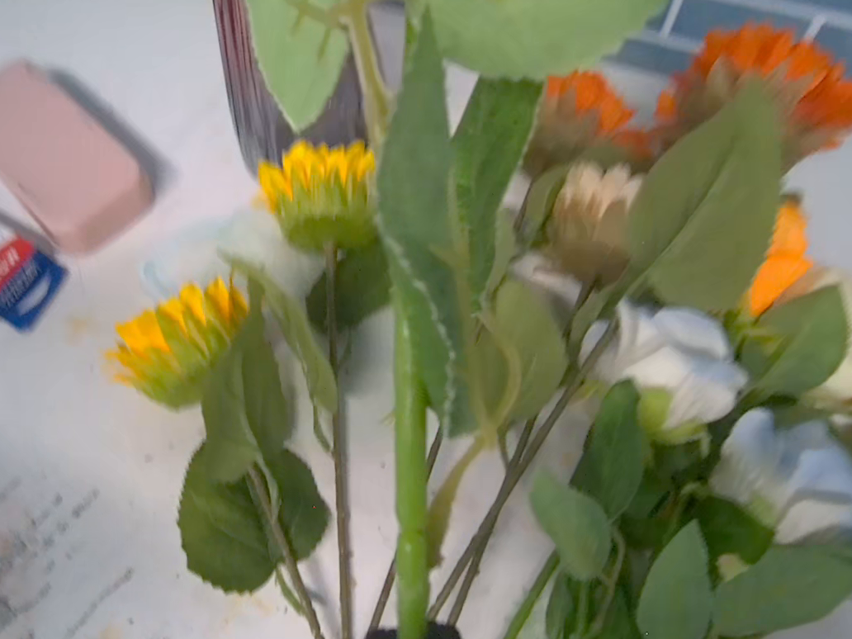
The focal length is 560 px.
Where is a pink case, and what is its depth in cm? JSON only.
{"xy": [63, 163], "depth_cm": 36.0}
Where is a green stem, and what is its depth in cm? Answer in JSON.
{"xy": [541, 584], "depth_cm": 27.0}
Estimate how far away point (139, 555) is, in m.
0.283
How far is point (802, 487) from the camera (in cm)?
21.7
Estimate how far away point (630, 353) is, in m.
0.251
